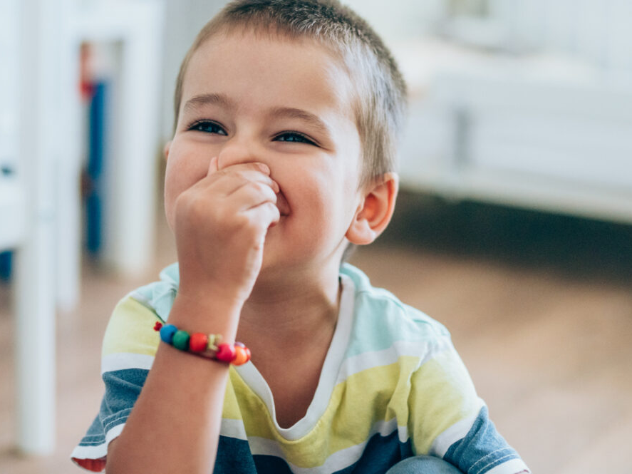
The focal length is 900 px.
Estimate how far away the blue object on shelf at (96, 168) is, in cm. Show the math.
Edge pixels: (98, 81), (92, 257)
Real size ≈ 37.6 cm
Size in the image = √((98 - 92)² + (257 - 81)²) = 176 px
Depth = focal length · real size / size in the image = 900 · 37.6 / 176 = 192.3 cm
